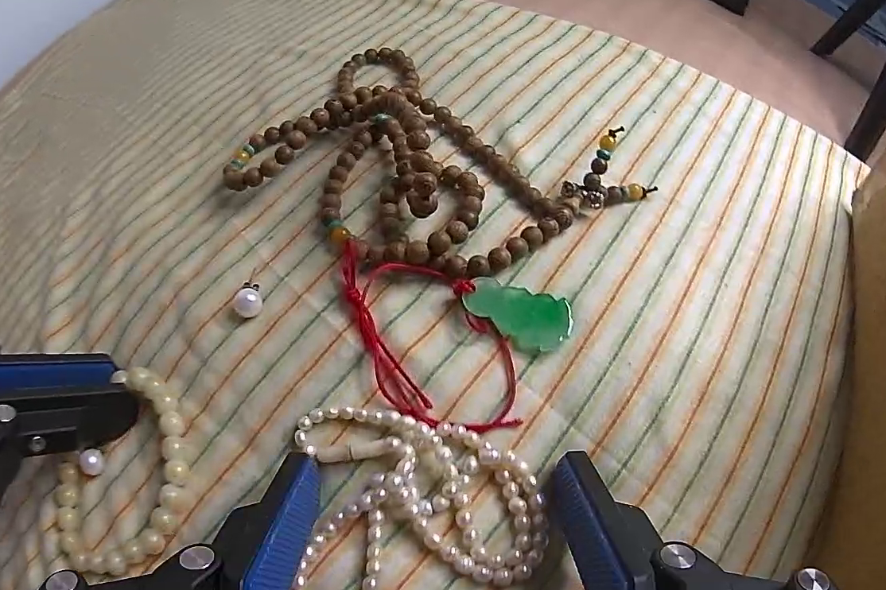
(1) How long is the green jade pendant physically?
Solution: 0.031 m
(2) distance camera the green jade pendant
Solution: 0.133 m
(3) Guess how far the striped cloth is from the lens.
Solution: 0.163 m
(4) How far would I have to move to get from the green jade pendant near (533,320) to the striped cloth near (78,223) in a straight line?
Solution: 0.186 m
